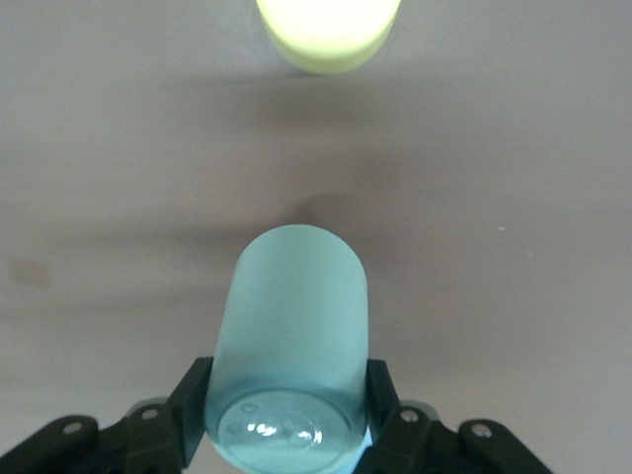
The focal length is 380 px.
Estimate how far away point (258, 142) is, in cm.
24.0
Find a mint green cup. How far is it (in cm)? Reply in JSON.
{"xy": [286, 412], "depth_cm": 12.1}
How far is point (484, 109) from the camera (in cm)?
22.9
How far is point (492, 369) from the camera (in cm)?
32.0
